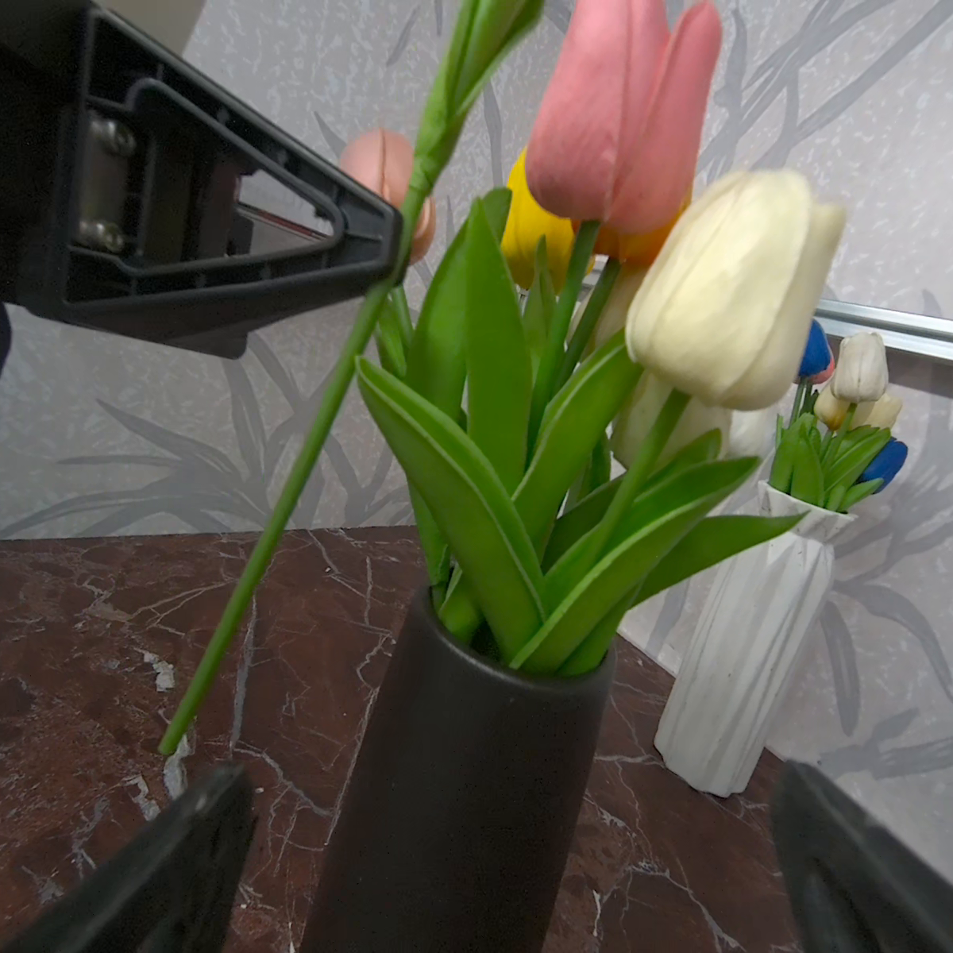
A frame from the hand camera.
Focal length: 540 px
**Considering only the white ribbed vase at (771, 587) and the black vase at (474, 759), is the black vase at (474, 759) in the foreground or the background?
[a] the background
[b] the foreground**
[b] the foreground

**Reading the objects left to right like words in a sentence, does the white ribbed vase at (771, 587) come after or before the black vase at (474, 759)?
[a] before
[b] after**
[b] after

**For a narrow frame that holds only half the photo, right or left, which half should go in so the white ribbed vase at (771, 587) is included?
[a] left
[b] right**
[b] right

